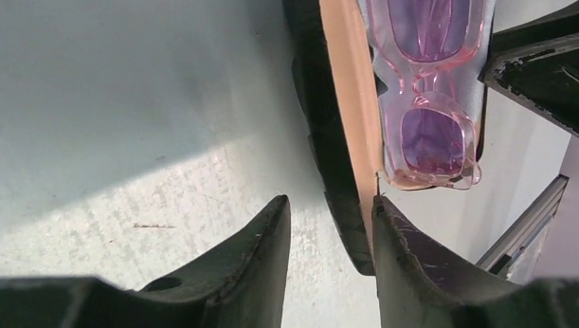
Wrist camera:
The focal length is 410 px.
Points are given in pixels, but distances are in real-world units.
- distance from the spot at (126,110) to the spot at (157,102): 0.4 inches
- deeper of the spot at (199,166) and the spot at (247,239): The spot at (199,166)
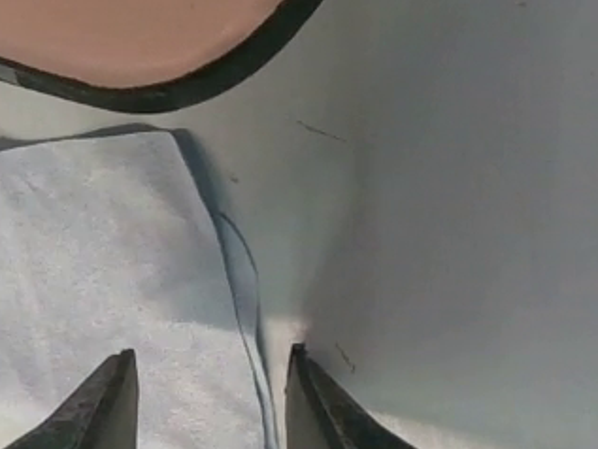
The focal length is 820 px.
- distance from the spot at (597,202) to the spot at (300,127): 1.8 inches
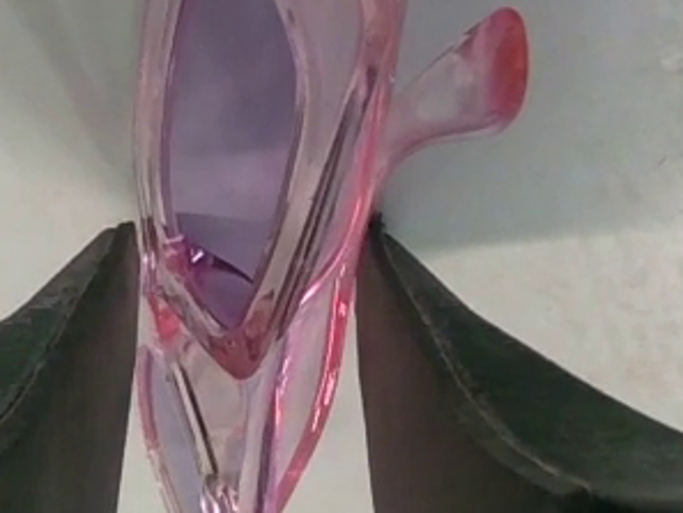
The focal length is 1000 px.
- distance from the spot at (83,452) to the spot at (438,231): 2.6 inches
